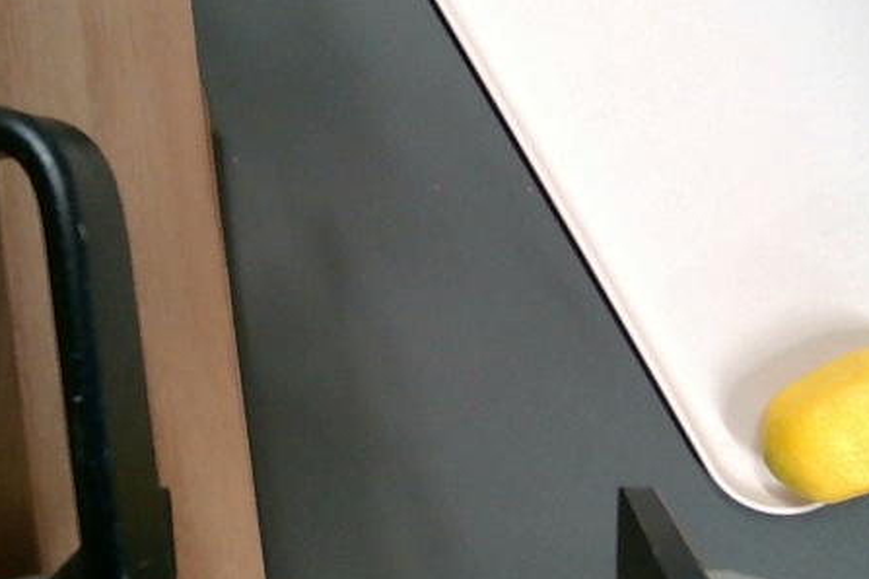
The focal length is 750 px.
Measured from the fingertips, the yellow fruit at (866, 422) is 23.3 cm away.
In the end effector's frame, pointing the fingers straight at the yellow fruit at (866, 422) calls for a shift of 18.1 cm right and 3.7 cm down.
